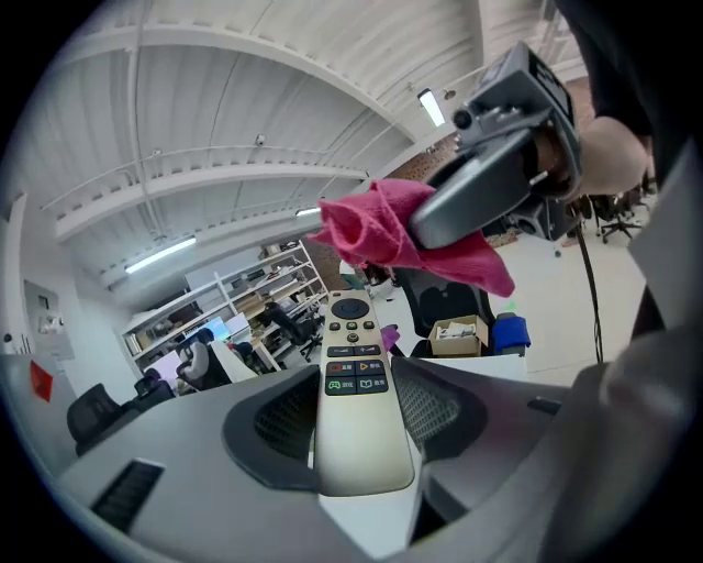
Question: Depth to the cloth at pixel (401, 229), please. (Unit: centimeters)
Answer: 8

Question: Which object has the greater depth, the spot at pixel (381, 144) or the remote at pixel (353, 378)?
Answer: spot at pixel (381, 144)

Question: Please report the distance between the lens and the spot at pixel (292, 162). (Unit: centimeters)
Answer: 230

